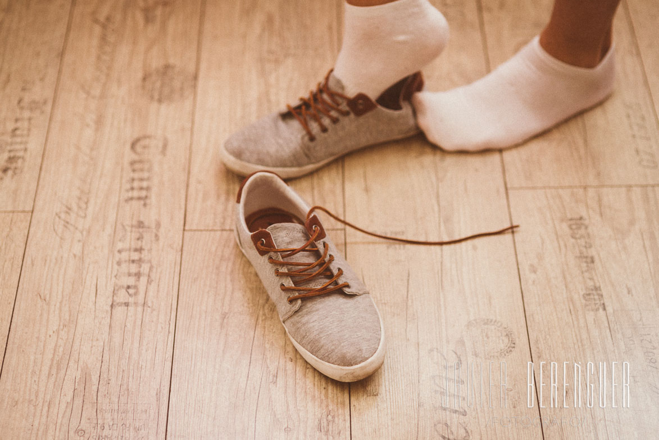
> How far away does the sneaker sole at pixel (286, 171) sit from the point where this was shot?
93.2 centimetres
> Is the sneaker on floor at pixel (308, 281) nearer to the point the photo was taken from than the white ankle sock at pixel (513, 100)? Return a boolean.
true
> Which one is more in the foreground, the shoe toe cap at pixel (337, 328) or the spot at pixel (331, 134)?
the shoe toe cap at pixel (337, 328)
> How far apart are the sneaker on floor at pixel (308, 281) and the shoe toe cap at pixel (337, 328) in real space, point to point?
6.2 centimetres
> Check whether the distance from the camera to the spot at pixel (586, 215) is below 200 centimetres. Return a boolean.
true
